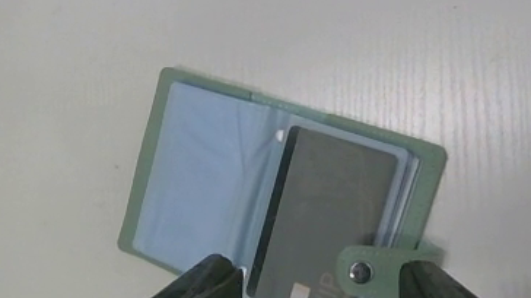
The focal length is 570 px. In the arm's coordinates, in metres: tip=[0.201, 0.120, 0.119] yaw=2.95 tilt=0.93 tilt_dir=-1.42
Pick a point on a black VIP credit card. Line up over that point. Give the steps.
Black VIP credit card: pixel (326, 209)
Spot straight below the gripper: (424, 236)
Error right in the image ≈ -0.045 m
Error up in the image ≈ 0.011 m
Image right, in the arm's axes = (cos(yaw), sin(yaw)) = (cos(2.95), sin(2.95)) = (-0.982, 0.190)
Image up, in the arm's axes = (-sin(yaw), cos(yaw)) = (-0.190, -0.982)
Move = error right · image right + error up · image up = -0.045 · (-0.982, 0.190) + 0.011 · (-0.190, -0.982) = (0.042, -0.019) m
Goal = tip + move = (0.201, 0.120) + (0.042, -0.019) = (0.243, 0.101) m
Distance to move = √(0.042² + (-0.019)²) = 0.046 m
Already lined up (within 0.02 m)? 0.046 ≥ 0.02, so no
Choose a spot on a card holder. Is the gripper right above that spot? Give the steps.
Card holder: pixel (267, 183)
Spot straight below the gripper: (424, 236)
Error right in the image ≈ -0.077 m
Error up in the image ≈ 0.023 m
Image right, in the arm's axes = (cos(yaw), sin(yaw)) = (cos(2.95), sin(2.95)) = (-0.982, 0.190)
Image up, in the arm's axes = (-sin(yaw), cos(yaw)) = (-0.190, -0.982)
Move = error right · image right + error up · image up = -0.077 · (-0.982, 0.190) + 0.023 · (-0.190, -0.982) = (0.071, -0.037) m
Goal = tip + move = (0.201, 0.120) + (0.071, -0.037) = (0.272, 0.083) m
Distance to move = √(0.071² + (-0.037)²) = 0.080 m
Lined up (within 0.02 m)? 0.080 ≥ 0.02, so no
